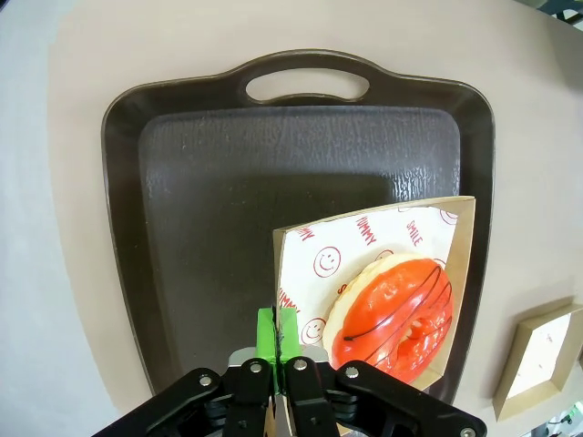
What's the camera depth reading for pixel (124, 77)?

21.3 centimetres

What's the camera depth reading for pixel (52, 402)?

27.8 centimetres

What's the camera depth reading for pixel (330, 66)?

19.6 centimetres

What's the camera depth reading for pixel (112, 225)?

20.9 centimetres

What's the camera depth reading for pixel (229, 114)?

22.5 centimetres

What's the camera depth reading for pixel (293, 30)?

21.5 centimetres

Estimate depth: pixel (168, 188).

23.3 centimetres

